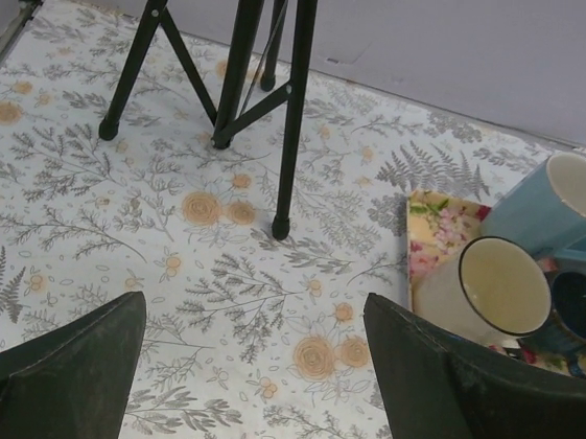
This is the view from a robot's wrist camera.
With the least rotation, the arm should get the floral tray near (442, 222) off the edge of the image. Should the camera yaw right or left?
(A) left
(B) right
(A) left
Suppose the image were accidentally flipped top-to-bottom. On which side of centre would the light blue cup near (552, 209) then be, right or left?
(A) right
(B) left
(A) right
